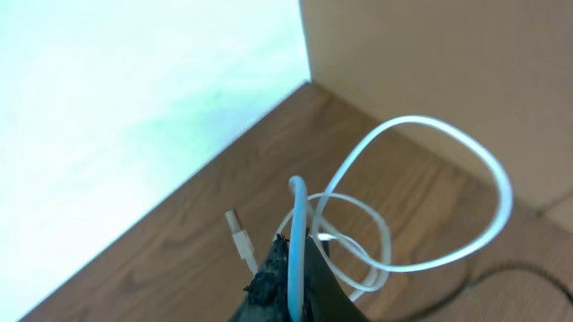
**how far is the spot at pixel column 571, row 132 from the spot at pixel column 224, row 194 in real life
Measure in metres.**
It's about 0.437 metres.

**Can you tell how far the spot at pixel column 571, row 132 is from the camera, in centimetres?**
Close to 28.7 centimetres.

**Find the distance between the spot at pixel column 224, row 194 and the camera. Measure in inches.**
It's about 18.8 inches away.

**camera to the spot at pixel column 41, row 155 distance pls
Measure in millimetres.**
Around 316 millimetres.

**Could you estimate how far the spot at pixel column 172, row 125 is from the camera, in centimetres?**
Maybe 41.2 centimetres.

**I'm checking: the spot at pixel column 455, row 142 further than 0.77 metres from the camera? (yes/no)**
no

